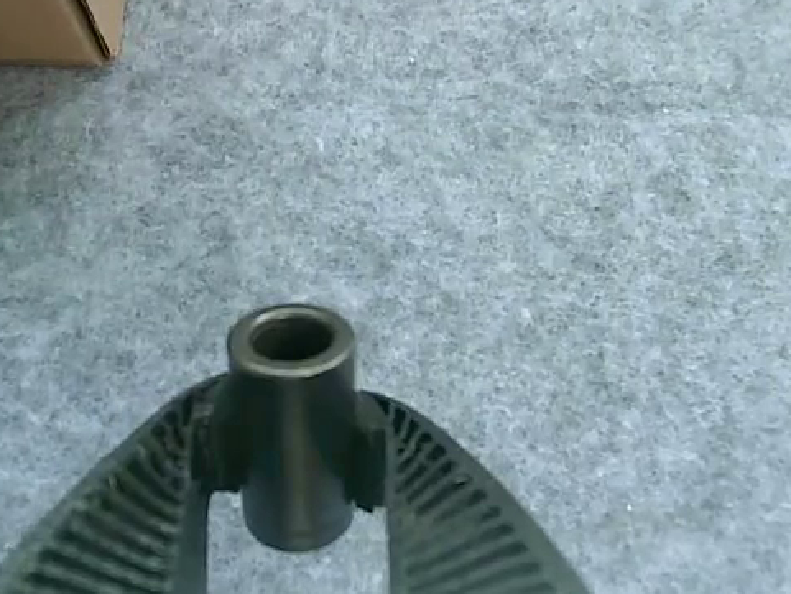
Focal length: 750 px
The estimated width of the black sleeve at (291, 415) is 22mm.
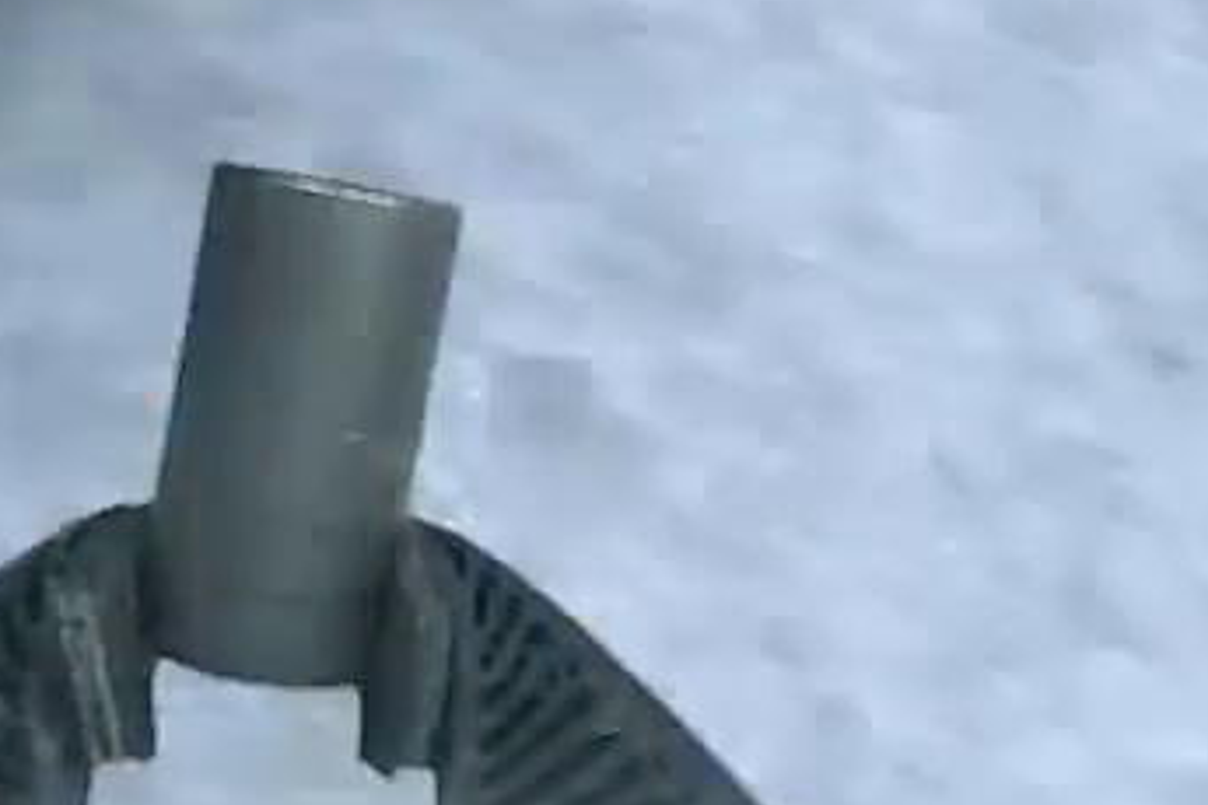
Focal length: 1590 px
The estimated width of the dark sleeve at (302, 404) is 18mm.
